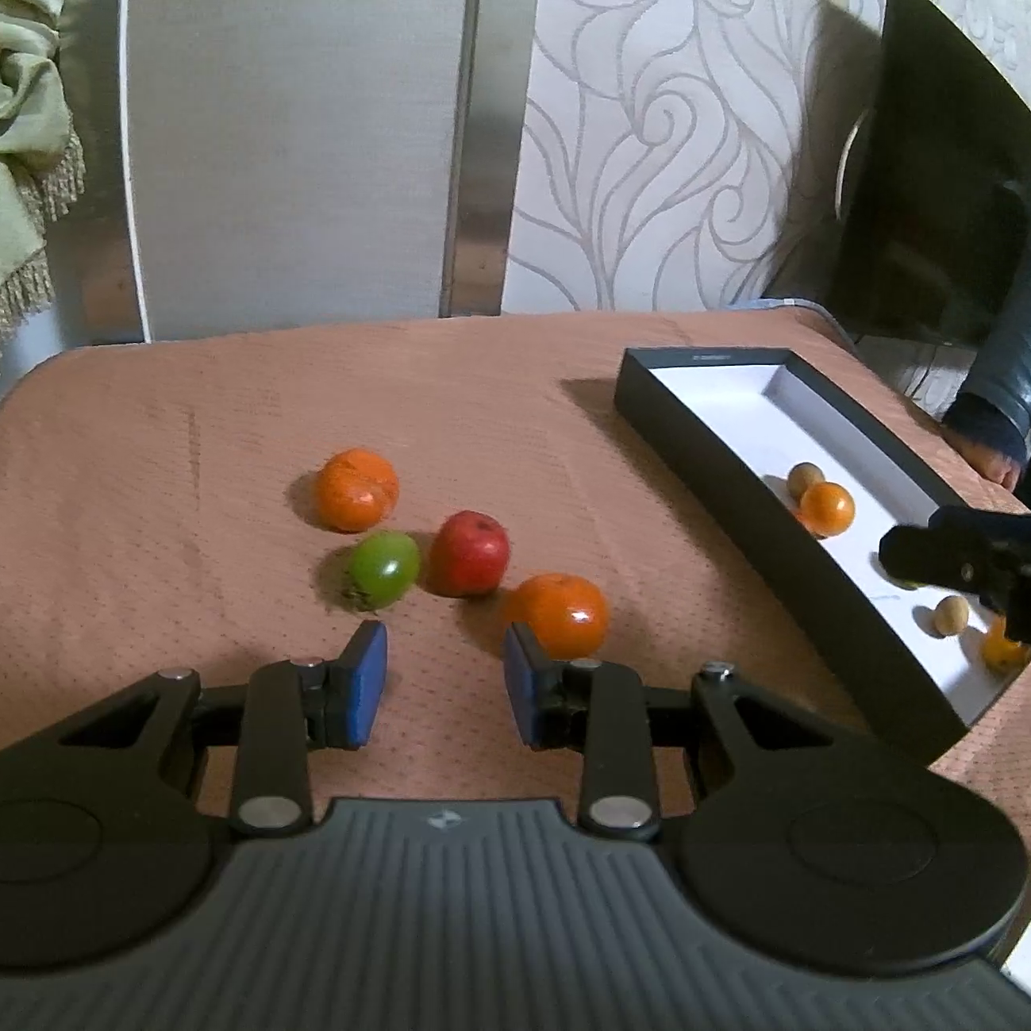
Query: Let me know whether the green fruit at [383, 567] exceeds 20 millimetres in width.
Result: yes
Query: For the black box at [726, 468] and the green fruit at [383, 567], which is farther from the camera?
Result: I'd go with the black box.
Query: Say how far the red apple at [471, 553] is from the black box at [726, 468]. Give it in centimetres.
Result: It comes to 15.1 centimetres.
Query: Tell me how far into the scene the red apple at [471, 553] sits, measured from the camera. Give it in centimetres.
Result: Roughly 23.8 centimetres.
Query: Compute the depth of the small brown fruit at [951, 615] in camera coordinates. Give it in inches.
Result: Approximately 9.3 inches.
